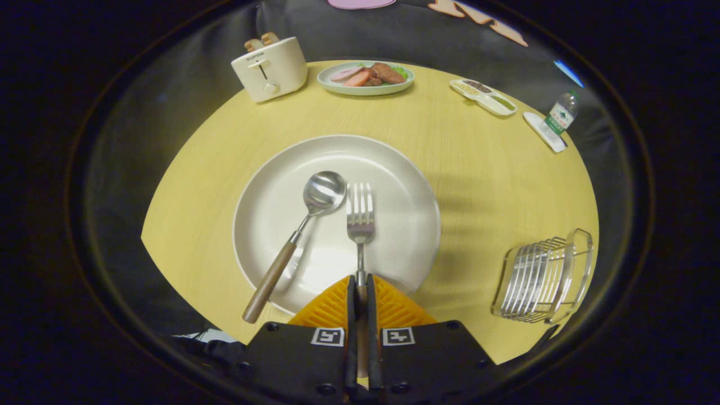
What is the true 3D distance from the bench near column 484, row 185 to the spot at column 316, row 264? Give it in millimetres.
approximately 221 millimetres
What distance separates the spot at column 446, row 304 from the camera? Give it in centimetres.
approximately 14.8 centimetres
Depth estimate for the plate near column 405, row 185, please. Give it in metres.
approximately 0.185 metres
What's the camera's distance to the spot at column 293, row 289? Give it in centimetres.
approximately 15.2 centimetres
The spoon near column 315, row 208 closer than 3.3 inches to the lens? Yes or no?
no
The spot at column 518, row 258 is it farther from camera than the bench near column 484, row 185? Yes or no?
no
